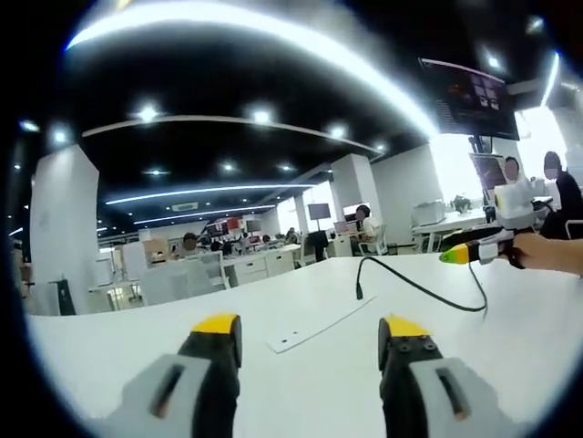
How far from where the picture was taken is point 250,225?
521.9 centimetres

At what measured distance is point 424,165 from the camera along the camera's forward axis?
13.444ft

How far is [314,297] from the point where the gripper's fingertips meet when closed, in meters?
0.445

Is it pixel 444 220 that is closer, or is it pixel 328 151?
pixel 444 220

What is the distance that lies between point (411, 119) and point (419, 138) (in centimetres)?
96.7

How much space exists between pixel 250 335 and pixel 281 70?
2549 millimetres

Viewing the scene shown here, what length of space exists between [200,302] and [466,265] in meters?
0.935

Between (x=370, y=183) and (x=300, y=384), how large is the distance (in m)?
4.653

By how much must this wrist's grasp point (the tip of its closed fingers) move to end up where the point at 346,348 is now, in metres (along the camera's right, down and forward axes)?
(0.071, 0.149, 0.138)

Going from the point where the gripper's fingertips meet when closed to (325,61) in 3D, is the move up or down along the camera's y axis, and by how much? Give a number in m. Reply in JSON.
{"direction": "up", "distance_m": 2.017}

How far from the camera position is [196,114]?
6.910 ft

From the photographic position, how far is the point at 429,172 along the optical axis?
4010 millimetres

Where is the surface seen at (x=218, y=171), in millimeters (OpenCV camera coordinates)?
(-2044, -1278, 4100)

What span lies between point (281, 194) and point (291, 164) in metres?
1.525

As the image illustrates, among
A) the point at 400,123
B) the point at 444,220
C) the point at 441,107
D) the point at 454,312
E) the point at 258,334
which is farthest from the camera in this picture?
the point at 400,123

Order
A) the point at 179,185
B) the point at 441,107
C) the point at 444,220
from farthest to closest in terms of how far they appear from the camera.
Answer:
the point at 179,185, the point at 441,107, the point at 444,220

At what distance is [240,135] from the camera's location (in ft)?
10.117

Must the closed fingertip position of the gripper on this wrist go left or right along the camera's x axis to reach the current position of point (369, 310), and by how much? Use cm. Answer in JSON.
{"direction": "right", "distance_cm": 14.6}

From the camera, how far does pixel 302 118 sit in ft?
9.419

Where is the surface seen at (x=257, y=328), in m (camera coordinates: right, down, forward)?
(-0.107, 0.234, 0.382)

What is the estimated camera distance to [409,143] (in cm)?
408.7

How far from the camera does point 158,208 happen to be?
4.491m

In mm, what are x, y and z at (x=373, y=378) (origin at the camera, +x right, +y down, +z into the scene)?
(87, 194, 175)

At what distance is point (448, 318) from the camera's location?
0.240m

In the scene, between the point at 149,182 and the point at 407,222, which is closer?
the point at 149,182

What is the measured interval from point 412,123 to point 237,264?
4.148 m

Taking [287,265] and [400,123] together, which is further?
[400,123]
